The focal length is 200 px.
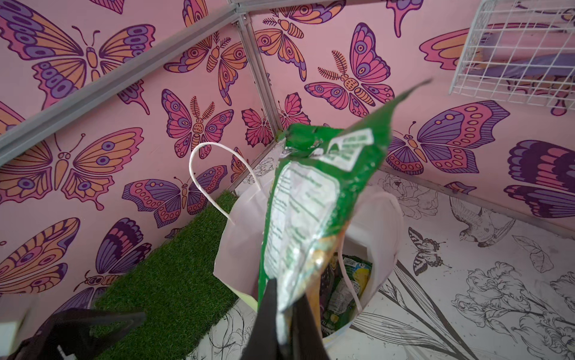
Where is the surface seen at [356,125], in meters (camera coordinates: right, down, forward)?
(0.029, -0.018, 0.079)

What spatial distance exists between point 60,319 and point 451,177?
71.9 centimetres

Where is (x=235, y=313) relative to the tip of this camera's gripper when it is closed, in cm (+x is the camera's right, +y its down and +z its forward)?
(-10.1, 23.5, 35.1)

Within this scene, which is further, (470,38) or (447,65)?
(447,65)

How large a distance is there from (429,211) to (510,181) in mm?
153

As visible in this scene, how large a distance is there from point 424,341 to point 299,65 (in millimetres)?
624

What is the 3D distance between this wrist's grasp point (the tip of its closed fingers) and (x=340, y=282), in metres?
0.33

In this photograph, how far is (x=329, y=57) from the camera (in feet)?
1.61

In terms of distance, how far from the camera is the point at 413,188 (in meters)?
0.51

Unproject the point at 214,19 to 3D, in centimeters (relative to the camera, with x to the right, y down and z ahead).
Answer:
(-16.6, -35.7, 49.7)

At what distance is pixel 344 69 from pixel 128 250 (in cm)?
71.6

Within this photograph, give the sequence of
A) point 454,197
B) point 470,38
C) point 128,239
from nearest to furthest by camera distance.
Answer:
point 470,38
point 454,197
point 128,239

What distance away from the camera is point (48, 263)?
43.4cm

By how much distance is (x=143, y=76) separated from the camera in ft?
1.40

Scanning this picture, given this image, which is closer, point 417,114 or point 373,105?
point 417,114

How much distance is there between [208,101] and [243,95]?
129mm

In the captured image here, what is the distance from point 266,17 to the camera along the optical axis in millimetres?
531

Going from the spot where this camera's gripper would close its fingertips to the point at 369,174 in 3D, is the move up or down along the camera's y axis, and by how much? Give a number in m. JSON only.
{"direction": "up", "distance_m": 0.051}

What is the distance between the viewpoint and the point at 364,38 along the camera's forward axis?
416mm

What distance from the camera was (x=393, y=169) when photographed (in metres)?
0.58

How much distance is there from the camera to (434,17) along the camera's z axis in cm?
33.0

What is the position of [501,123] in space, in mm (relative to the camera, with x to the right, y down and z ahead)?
(395, -86, 364)

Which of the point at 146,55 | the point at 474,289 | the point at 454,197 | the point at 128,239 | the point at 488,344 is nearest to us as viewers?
the point at 488,344

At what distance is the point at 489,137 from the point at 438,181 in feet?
0.50

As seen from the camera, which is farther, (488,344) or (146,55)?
(146,55)

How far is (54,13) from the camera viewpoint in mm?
338

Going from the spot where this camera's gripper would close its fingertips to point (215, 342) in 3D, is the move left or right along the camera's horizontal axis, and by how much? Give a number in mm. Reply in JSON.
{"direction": "left", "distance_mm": 138}
